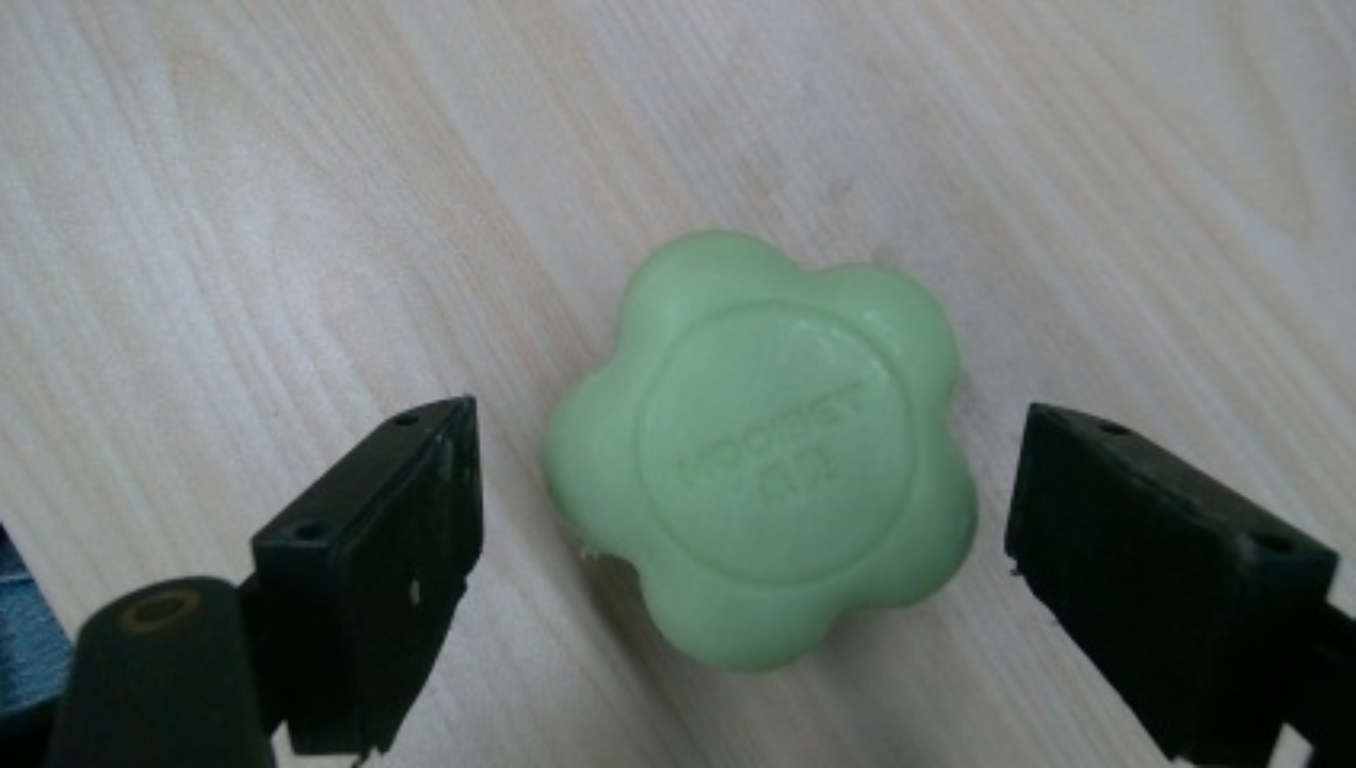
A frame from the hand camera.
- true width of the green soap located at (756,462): 6.1 cm
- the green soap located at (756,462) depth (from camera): 9.6 cm
